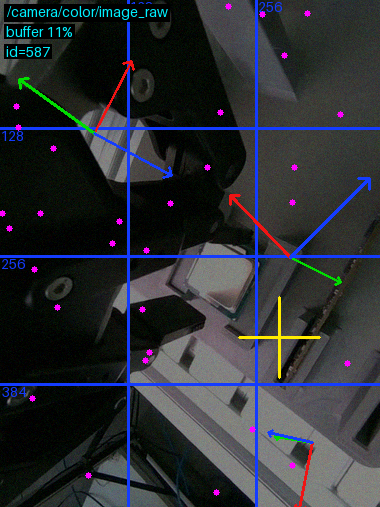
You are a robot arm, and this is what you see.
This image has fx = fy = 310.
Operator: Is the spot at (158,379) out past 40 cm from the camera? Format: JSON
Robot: {"answer": false}
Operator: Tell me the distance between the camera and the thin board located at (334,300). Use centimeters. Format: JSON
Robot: {"answer_cm": 12.6}
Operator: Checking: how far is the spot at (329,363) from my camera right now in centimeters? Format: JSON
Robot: {"answer_cm": 14.9}
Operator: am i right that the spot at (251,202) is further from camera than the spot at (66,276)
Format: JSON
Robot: {"answer": true}
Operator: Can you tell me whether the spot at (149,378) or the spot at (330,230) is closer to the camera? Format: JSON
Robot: {"answer": "spot at (330,230)"}
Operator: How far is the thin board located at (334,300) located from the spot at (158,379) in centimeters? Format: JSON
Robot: {"answer_cm": 13.3}
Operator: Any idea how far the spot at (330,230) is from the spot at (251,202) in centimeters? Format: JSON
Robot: {"answer_cm": 4.4}
